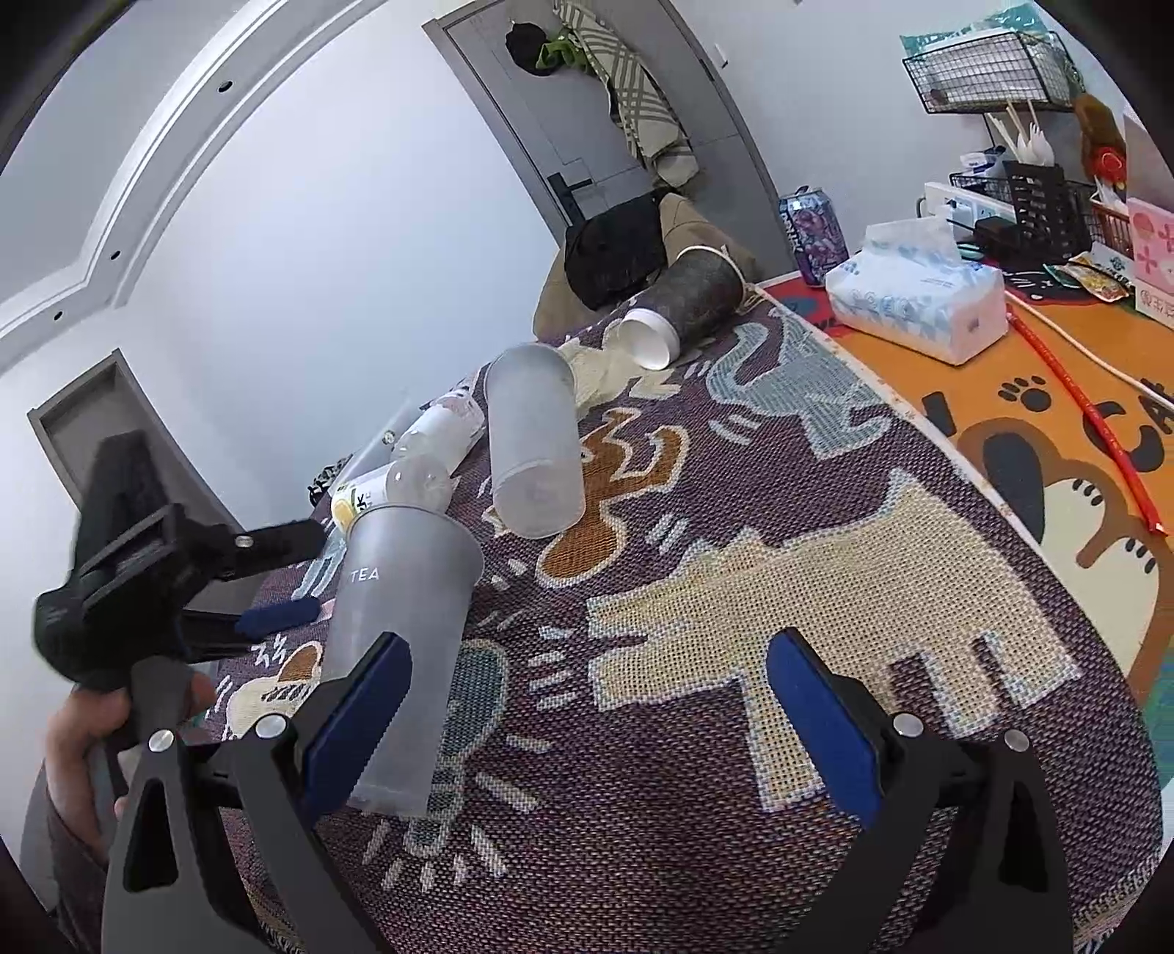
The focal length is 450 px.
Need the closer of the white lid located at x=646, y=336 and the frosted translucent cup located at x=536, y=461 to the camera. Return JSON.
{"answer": "frosted translucent cup"}
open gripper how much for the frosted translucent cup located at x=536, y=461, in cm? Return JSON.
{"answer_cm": 6.2}
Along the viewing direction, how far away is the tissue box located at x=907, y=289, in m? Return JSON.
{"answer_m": 0.232}
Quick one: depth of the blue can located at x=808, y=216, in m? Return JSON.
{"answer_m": 0.363}
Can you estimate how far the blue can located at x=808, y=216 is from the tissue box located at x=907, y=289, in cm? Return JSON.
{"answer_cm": 20.1}
